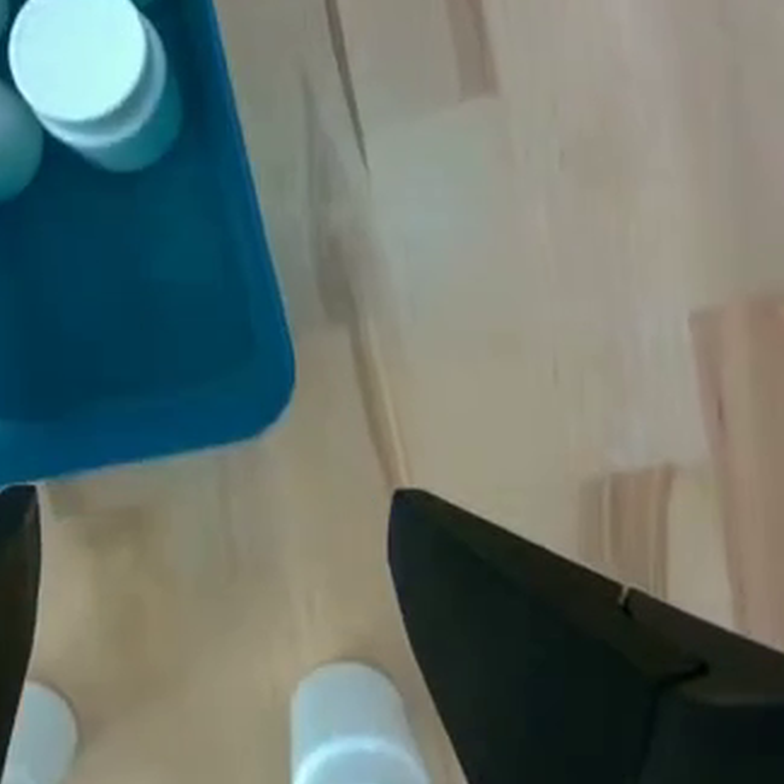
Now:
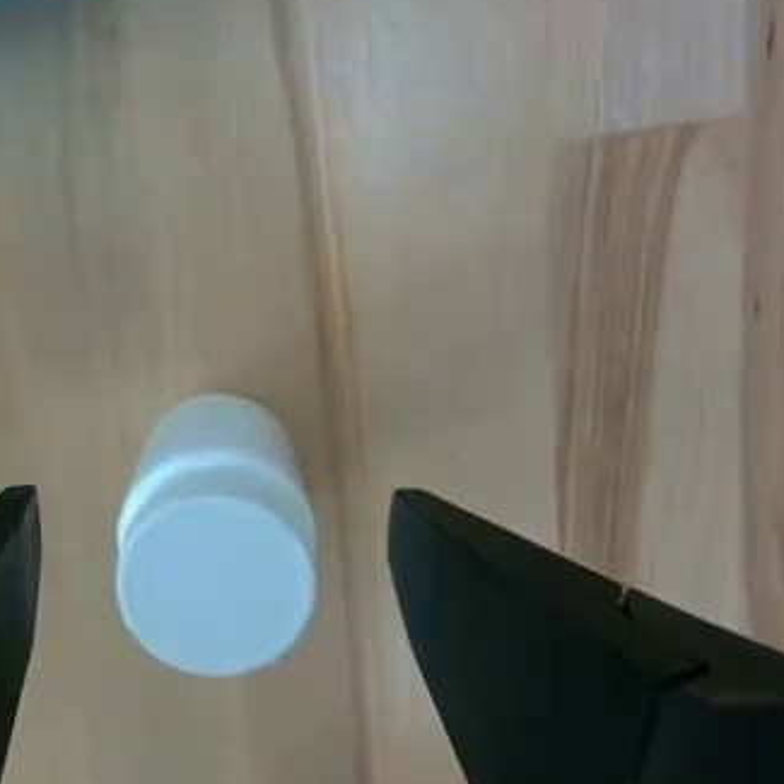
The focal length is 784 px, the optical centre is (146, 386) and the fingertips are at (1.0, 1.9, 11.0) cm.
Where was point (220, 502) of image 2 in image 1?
out of view
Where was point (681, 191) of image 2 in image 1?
[672, 510]
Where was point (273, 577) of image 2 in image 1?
out of view
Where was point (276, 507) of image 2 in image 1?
out of view
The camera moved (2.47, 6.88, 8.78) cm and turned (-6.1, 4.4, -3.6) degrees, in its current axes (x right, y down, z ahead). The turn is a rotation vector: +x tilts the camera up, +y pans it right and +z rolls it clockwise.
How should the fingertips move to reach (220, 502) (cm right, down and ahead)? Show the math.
In image 1: out of view, so can't triangulate
Estimated depth ≈ 13.7 cm
Right of the camera = (x - centre x) × depth / focal length = (220 - 146) × 13.7 / 784 = 1.3 cm
Down from the camera = (y - centre y) × depth / focal length = (502 - 386) × 13.7 / 784 = 2.0 cm
From the fingertips = (right, down, depth) - fingertips = (1.3, 2.0, 13.7) - (1.0, 1.9, 11.0) = (0.3, 0.1, 2.7) cm
Between the fingers? no
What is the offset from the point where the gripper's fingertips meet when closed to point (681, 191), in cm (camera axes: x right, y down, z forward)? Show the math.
In image 1: (672, 510)
Lens distortion: small
With the camera's turn undone = (672, 510) rotated by (6.1, -4.4, 3.6) degrees = (577, 451)
Disparity in y = 451 - 191 = 260 px
Pixels from centre = 451 - 386 = 65 px
Depth = (focal length × move down - pixels from centre × move ahead) / disparity = (784 × 6.88 - 65 × 8.78) / 260 = (5393.92 - 570.7) / 260 = 4823.22 / 260 = 18.6 cm
Right of the camera ≈ 12.9 cm
Down from the camera ≈ -4.7 cm
From the fingertips = (right, down, depth) - fingertips = (12.9, -4.7, 18.6) - (1.0, 1.9, 11.0) = (11.9, -6.6, 7.6) cm
Between the fingers? no
